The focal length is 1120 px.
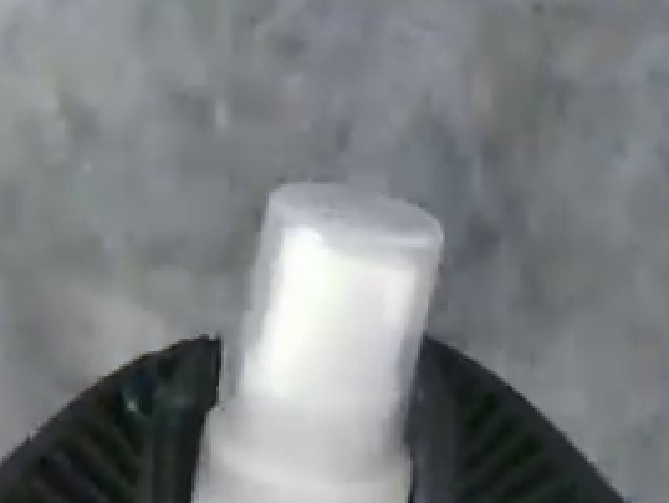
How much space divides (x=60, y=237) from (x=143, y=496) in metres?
0.041

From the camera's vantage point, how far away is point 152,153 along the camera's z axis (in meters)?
0.131

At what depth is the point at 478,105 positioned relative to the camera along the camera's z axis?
0.127 meters

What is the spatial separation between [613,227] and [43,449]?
6.8 centimetres

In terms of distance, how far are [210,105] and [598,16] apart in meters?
0.045

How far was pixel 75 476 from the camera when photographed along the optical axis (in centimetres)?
10.6

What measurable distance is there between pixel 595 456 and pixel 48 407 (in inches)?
2.75

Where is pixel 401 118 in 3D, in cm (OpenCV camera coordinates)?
(0.8, -1.5, 12.8)

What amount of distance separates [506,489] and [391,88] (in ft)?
0.154

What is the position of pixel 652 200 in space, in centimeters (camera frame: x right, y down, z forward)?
(3.7, -0.6, 13.0)

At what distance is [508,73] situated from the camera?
0.125m

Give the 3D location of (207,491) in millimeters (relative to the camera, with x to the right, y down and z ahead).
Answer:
(-13, 25, 120)

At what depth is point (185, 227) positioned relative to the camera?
135mm

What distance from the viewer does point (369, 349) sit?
0.382 feet

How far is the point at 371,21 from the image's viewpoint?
4.88 inches

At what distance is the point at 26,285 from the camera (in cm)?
13.9

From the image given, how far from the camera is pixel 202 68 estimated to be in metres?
0.127

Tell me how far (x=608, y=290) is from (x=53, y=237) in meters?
0.067
